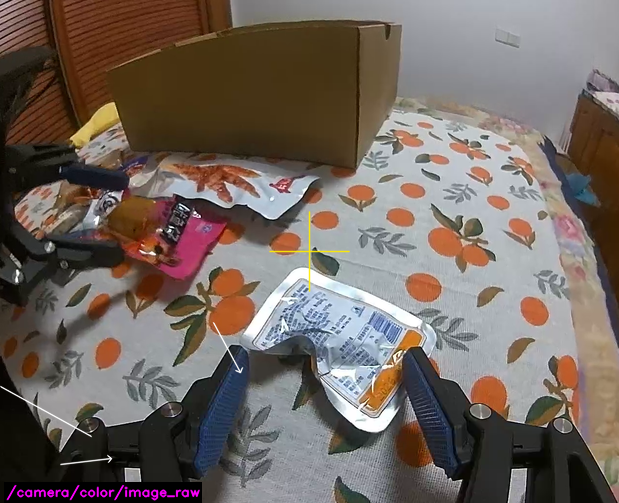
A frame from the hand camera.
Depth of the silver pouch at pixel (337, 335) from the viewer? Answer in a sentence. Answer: Seen from the camera, the silver pouch at pixel (337, 335) lies at a depth of 0.121 m.
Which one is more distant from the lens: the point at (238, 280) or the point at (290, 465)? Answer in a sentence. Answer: Between the point at (238, 280) and the point at (290, 465), the object deeper in the scene is the point at (238, 280).
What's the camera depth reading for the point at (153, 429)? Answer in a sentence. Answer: The z-distance from the camera to the point at (153, 429) is 0.061 m.
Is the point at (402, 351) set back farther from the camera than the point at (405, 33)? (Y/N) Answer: N
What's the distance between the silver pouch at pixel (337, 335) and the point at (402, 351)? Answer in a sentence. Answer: In the real scene, the silver pouch at pixel (337, 335) and the point at (402, 351) are separated by 0.030 m, point to point.
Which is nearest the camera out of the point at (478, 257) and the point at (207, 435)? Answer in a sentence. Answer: Between the point at (478, 257) and the point at (207, 435), the one more in the foreground is the point at (207, 435).
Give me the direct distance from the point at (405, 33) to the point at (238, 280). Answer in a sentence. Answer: A straight line from the point at (405, 33) to the point at (238, 280) would be 2.084 m long.
